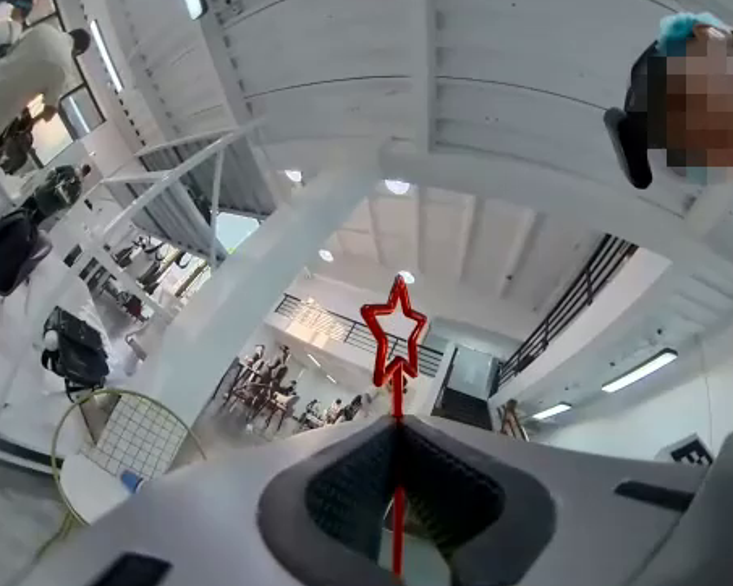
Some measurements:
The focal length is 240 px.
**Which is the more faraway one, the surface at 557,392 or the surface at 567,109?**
the surface at 557,392

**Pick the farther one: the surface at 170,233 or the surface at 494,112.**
the surface at 170,233

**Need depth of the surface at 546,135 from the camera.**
115 cm

